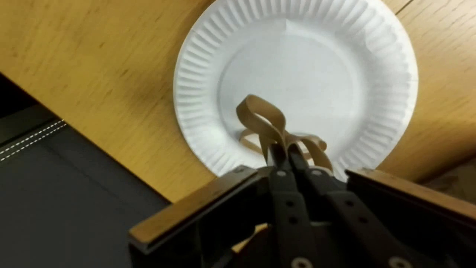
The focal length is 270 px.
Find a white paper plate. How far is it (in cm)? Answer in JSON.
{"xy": [314, 54], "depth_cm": 25.2}
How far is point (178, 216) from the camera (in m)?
0.091
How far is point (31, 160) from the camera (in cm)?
32.5
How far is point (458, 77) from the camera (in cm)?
23.9
